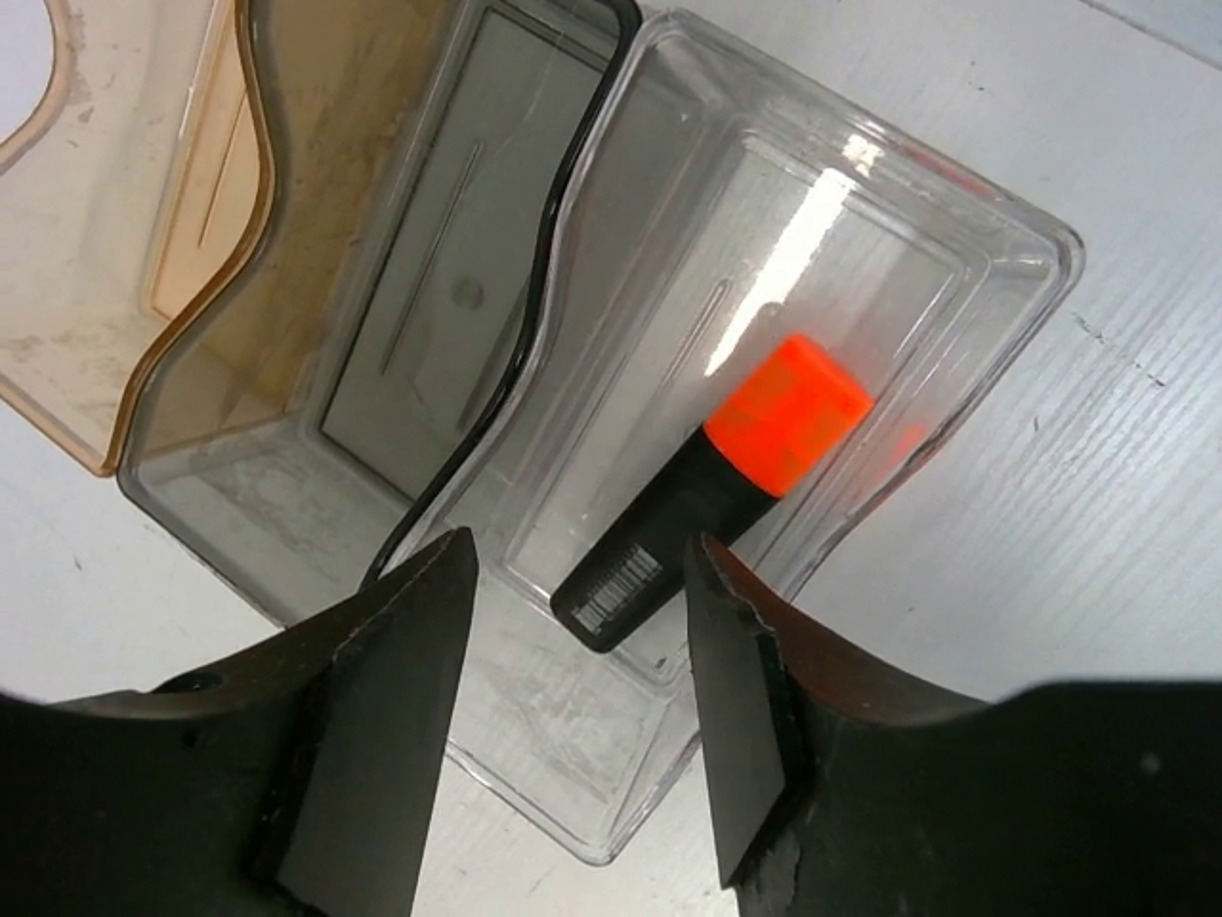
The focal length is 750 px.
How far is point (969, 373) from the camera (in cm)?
17.8
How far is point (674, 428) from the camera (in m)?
0.206
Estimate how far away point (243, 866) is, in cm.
6.2
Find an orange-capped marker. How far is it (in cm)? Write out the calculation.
Pixel: (799, 402)
Edges: (668, 461), (741, 534)
Size in pixels = √((741 - 668)² + (534 - 461)²) = 103 px
Real size ≈ 2.5 cm
Depth = focal length · real size / size in pixels = 750 · 2.5 / 103 = 18.2 cm
